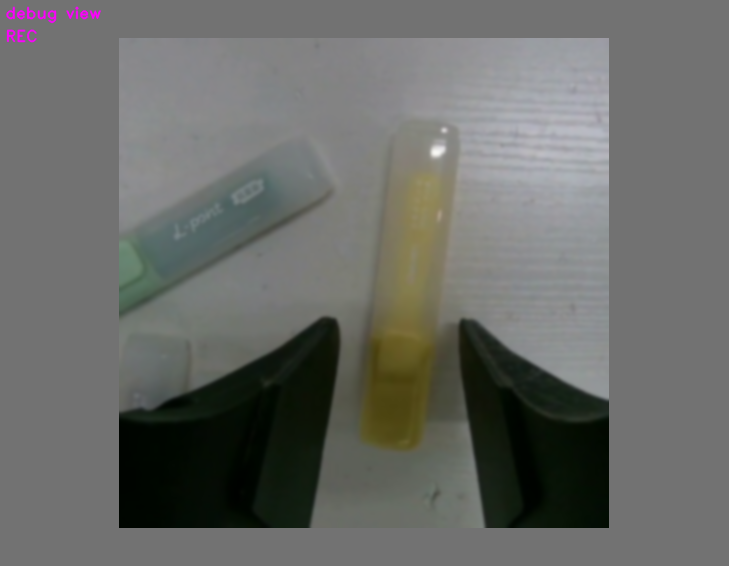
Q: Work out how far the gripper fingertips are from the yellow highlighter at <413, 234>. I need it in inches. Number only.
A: 1.3
